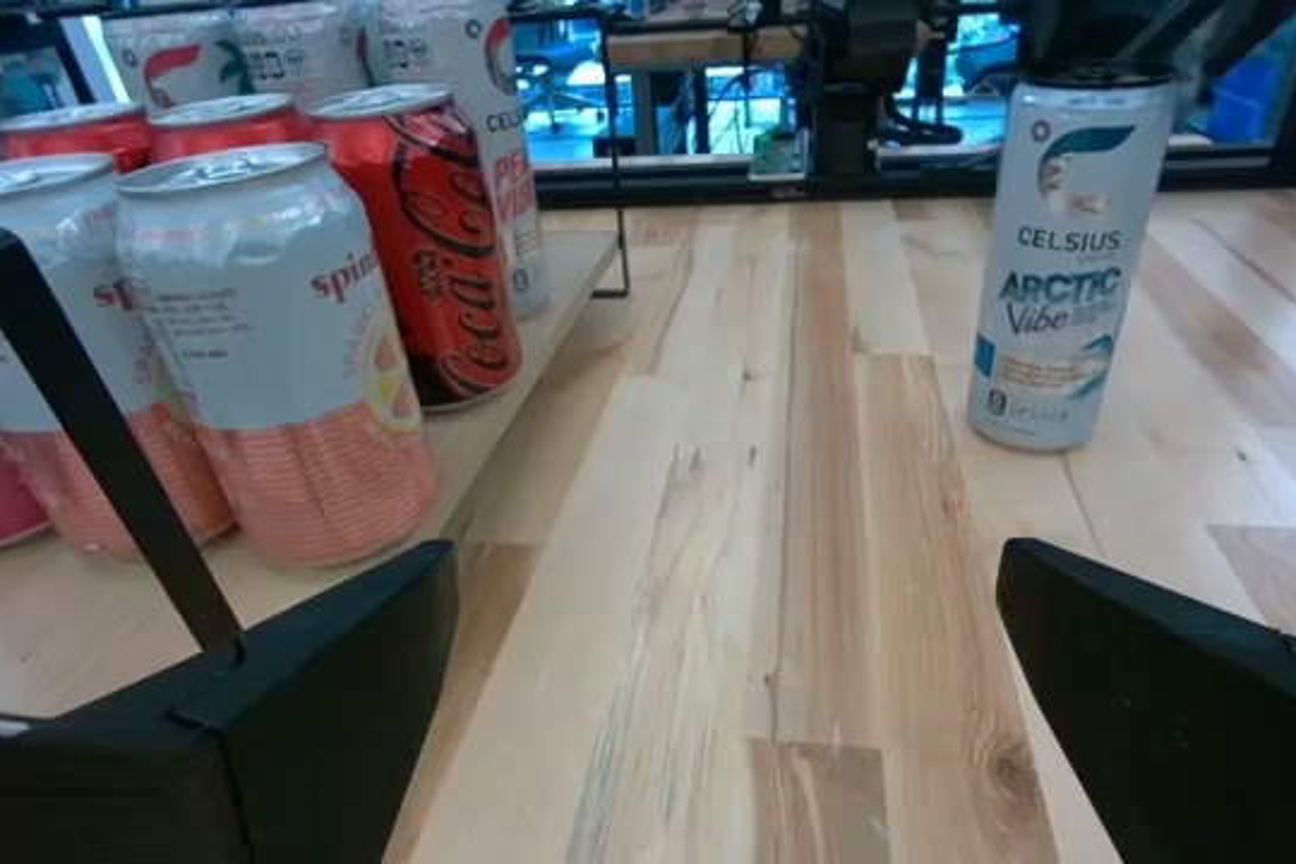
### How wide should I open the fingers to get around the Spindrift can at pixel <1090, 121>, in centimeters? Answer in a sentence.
The span of the Spindrift can at pixel <1090, 121> from edge to edge is 6.0cm.

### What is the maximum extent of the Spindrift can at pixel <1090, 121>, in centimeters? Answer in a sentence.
Physically, the Spindrift can at pixel <1090, 121> is about 16.3cm in length.

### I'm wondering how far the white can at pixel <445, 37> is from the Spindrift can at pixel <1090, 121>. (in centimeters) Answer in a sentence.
From the Spindrift can at pixel <1090, 121> to the white can at pixel <445, 37> it is 27.3cm.

